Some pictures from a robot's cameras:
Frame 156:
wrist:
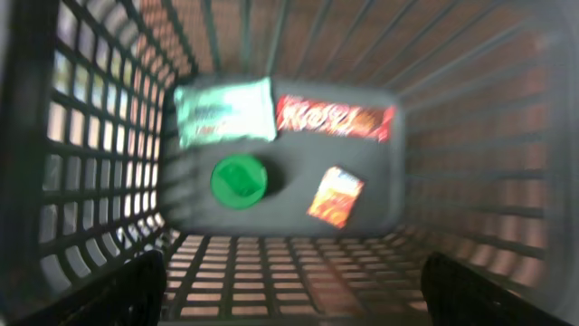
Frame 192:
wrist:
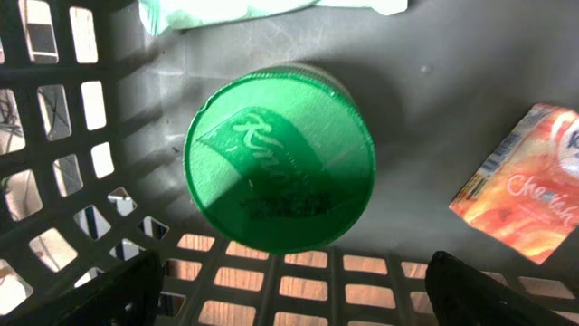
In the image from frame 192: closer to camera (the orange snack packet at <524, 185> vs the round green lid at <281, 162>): round green lid
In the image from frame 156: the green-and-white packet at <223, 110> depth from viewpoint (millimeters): 398
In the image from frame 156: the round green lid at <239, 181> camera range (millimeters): 338
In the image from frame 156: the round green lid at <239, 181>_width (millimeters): 64
